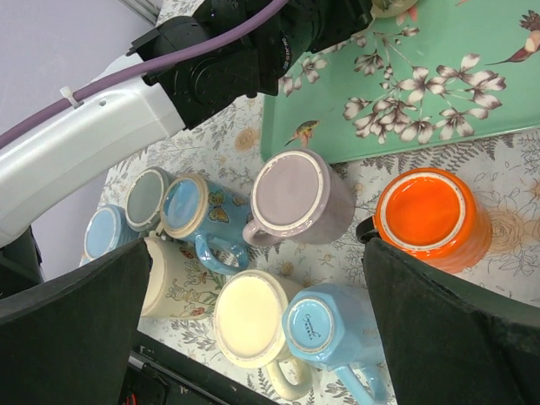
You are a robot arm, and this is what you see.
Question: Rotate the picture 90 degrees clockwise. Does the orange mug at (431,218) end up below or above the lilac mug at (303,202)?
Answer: Below

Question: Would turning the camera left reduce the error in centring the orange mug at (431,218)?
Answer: No

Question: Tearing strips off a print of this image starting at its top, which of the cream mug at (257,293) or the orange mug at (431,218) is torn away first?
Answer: The orange mug

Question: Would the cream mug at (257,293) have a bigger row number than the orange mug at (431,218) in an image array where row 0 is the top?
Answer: Yes

